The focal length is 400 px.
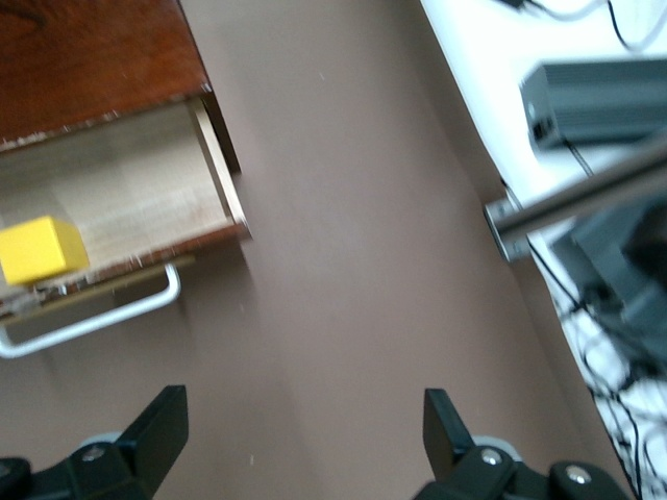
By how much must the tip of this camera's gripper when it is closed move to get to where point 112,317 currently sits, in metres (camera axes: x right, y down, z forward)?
(-0.197, 0.001, 0.207)

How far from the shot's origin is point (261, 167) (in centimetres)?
56.2

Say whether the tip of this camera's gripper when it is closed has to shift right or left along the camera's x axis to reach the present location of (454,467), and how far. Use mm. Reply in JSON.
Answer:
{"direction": "right", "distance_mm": 43}

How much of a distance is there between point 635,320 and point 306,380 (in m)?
0.417

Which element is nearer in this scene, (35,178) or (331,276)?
(35,178)

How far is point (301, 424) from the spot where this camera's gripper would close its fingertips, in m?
0.385

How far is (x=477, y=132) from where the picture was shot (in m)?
0.612

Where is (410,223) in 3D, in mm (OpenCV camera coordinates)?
(105, -40, 573)

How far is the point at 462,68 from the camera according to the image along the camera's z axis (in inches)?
22.87

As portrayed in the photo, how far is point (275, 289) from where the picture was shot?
537 mm

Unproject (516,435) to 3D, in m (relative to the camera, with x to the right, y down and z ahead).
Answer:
(0.243, 0.249, 0.540)

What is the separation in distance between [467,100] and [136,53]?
44.3 cm

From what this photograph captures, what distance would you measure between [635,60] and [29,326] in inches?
36.26

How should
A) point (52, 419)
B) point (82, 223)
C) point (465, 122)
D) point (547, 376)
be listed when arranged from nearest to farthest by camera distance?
point (82, 223)
point (52, 419)
point (547, 376)
point (465, 122)

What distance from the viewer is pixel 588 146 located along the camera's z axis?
0.561 m

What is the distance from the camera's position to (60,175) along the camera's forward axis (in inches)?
16.08

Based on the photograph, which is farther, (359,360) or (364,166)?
(364,166)

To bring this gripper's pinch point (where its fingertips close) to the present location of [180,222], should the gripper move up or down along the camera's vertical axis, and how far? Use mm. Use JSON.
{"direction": "up", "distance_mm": 90}

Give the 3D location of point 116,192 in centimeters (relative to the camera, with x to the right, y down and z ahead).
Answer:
(-22.6, -6.1, 41.2)

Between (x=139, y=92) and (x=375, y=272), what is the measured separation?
35.0 centimetres

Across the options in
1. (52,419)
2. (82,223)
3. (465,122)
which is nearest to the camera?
(82,223)

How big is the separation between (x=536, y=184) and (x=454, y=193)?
108mm

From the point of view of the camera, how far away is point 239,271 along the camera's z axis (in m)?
0.535

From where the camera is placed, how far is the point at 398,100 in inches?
23.79

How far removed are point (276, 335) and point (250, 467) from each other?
163 millimetres

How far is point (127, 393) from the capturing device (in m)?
0.495

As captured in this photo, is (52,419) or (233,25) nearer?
(52,419)
